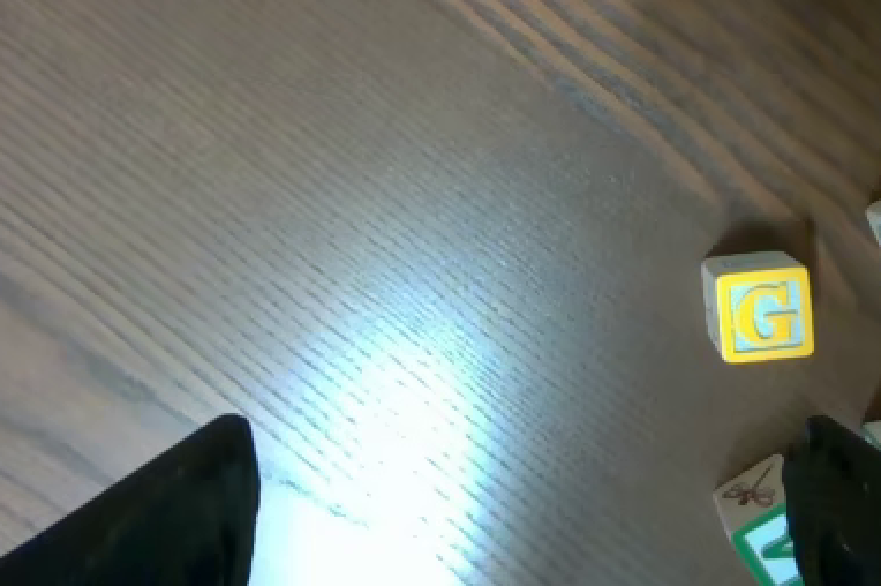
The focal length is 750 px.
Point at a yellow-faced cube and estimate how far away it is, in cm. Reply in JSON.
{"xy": [757, 289], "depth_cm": 24.5}
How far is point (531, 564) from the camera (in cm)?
29.3
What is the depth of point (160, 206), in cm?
29.0
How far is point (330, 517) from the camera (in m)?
0.298
